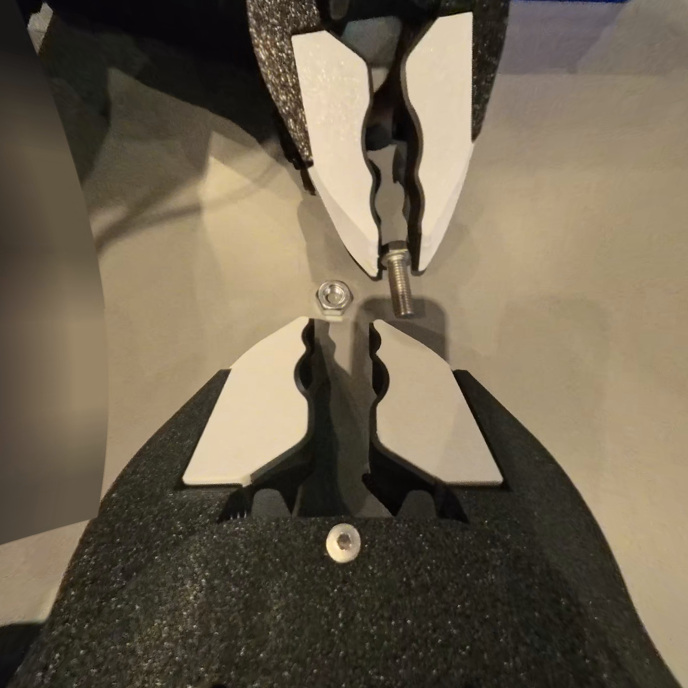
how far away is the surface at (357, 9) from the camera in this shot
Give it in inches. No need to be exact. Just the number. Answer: 4
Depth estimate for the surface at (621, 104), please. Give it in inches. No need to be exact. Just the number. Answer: 8
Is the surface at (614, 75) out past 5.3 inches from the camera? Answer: yes
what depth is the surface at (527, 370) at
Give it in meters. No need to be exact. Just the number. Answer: 0.15
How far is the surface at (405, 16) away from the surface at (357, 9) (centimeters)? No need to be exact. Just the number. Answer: 2
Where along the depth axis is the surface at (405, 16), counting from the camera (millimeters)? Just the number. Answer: 113
